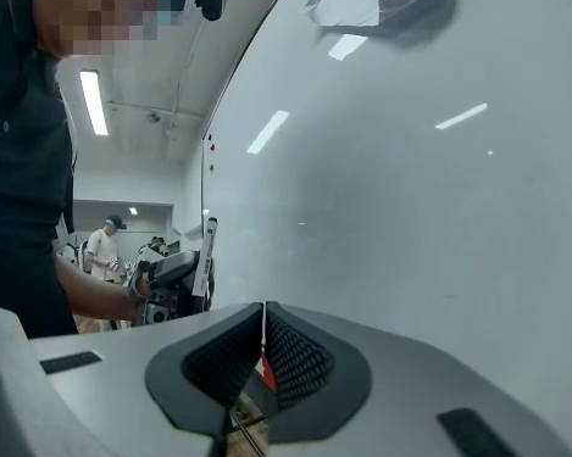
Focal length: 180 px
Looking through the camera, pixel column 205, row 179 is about 75.8 cm away.
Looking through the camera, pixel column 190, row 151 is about 282.8 cm away.
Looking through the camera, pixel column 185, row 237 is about 322.1 cm away.
